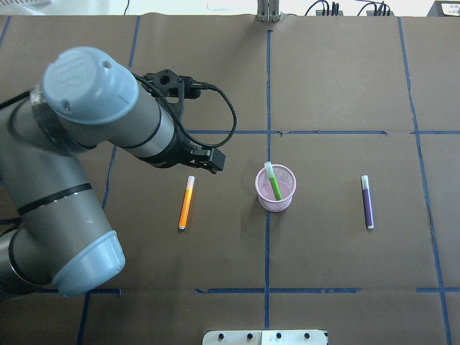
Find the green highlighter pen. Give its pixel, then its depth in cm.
(268, 166), 75.1 cm
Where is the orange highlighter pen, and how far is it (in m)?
(190, 182), 0.841 m
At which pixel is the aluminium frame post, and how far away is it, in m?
(268, 10), 0.992 m
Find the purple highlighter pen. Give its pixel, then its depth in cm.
(368, 205), 81.8 cm
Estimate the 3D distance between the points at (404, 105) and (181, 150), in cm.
68.0
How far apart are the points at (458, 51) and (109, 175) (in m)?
1.038
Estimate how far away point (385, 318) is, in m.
0.737
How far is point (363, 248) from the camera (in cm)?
79.1
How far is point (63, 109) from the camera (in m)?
0.316
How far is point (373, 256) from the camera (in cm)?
78.8
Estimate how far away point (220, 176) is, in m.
0.851
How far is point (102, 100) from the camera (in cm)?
31.9
